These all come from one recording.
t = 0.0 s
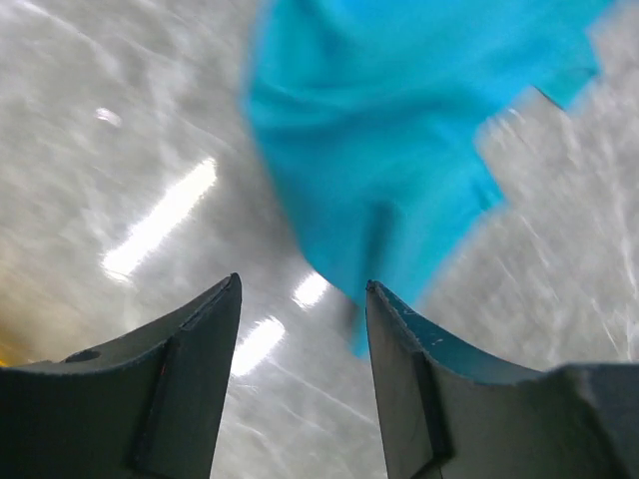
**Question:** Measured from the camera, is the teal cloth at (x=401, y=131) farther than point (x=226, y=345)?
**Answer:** Yep.

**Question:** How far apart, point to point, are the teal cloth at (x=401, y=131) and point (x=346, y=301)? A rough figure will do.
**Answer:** About 11 centimeters.

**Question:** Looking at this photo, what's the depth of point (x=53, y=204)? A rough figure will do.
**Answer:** About 22 centimeters.

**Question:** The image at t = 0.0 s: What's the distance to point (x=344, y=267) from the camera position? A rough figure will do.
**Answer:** About 25 centimeters.

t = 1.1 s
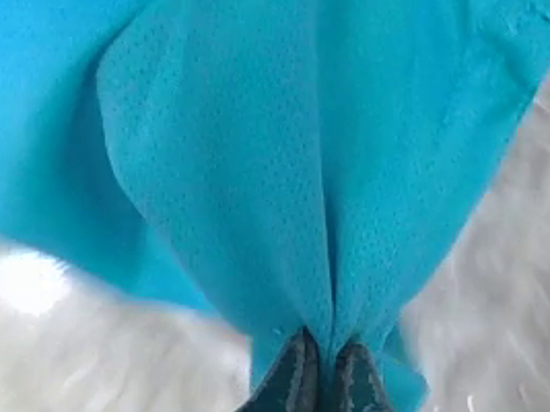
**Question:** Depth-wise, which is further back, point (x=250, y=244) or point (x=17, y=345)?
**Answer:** Point (x=17, y=345).

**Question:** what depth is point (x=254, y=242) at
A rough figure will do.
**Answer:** About 16 centimeters.

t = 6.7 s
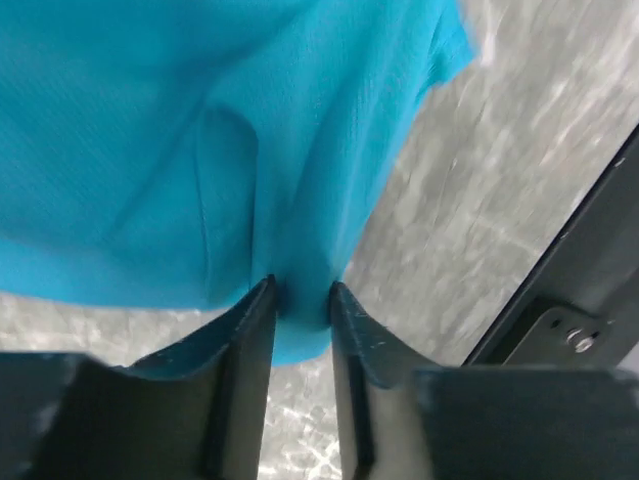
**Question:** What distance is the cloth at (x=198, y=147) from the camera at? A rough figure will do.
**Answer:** About 13 centimeters.

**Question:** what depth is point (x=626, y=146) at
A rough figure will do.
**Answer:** About 19 centimeters.

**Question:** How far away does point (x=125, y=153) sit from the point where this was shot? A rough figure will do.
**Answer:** About 12 centimeters.

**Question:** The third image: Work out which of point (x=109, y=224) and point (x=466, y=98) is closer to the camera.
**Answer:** Point (x=109, y=224).

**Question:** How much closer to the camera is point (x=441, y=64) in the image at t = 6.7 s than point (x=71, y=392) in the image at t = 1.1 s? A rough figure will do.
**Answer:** 9 centimeters.

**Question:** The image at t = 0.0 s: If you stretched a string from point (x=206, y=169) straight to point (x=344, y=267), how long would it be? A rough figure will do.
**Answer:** About 10 centimeters.

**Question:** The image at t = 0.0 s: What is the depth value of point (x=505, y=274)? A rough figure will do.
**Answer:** About 28 centimeters.

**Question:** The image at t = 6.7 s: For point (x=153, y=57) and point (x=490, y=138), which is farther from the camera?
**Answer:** Point (x=490, y=138).

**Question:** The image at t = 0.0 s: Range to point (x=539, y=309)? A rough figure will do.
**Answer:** About 29 centimeters.

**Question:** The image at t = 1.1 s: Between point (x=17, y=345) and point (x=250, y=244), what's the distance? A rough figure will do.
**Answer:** About 10 centimeters.

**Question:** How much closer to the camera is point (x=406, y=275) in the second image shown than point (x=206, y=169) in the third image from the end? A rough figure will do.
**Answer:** 8 centimeters.

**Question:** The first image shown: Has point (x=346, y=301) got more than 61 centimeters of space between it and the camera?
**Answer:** Nope.

